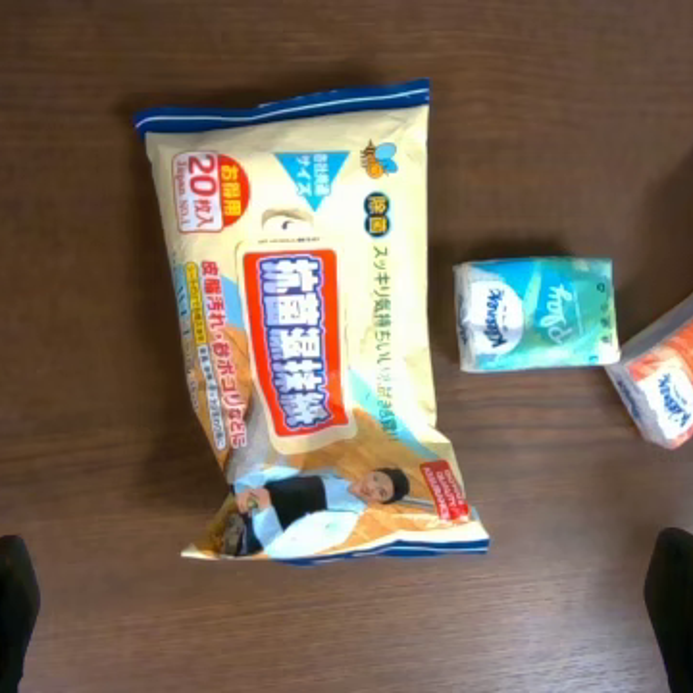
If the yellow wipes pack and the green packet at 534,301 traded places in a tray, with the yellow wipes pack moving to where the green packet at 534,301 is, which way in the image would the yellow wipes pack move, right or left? right
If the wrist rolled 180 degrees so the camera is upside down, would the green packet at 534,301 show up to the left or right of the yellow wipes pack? left
